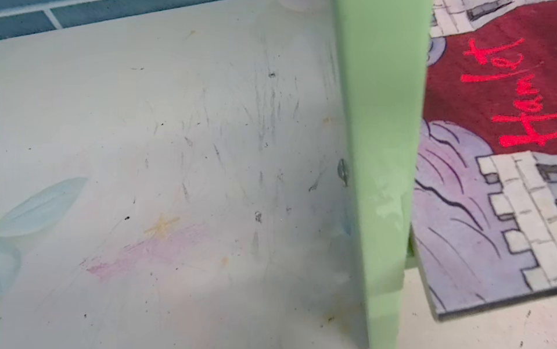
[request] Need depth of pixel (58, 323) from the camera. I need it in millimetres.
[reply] 270
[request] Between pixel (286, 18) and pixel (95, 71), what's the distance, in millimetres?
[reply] 181
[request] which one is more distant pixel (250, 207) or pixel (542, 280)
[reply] pixel (250, 207)
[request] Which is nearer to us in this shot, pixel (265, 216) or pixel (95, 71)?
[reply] pixel (265, 216)
